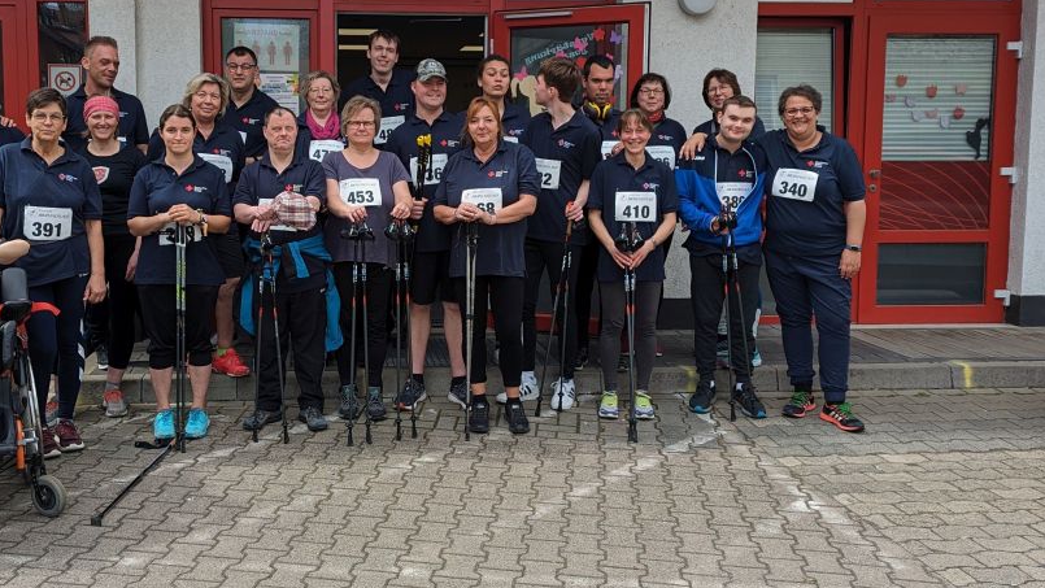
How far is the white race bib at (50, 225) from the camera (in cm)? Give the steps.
Edge pixels: (22, 223), (72, 223)
Actual size ≈ 25.7 cm
Size in pixels = 72 − 22 = 50 px
Focal length ≈ 1010 px
Distance from the camera = focal length × actual size ÷ size in pixels = 1010 × 25.7 ÷ 50 = 519.1 cm
